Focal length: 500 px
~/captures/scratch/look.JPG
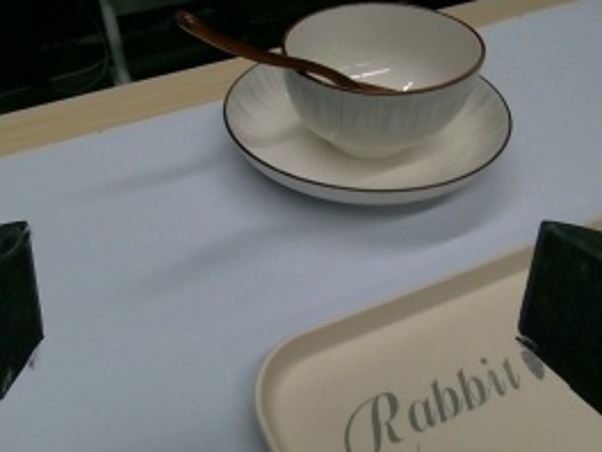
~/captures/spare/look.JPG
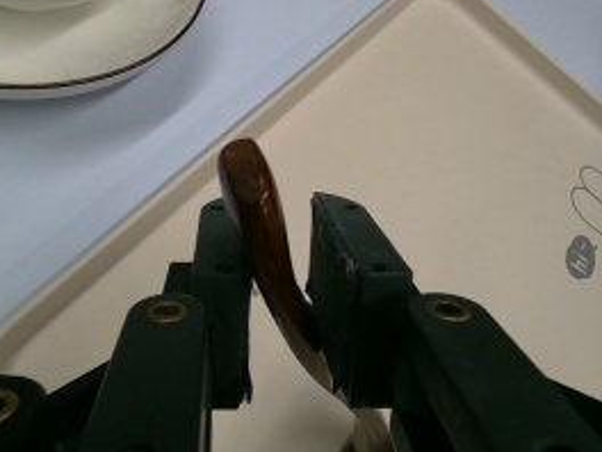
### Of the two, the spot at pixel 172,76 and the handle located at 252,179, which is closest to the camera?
handle located at 252,179

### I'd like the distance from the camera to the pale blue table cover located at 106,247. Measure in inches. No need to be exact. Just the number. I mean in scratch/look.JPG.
11

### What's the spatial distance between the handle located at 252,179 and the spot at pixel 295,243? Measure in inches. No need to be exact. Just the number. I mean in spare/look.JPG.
6

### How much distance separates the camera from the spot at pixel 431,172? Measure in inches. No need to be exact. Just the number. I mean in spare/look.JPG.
11

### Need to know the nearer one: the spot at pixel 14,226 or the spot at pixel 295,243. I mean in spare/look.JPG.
spot at pixel 14,226

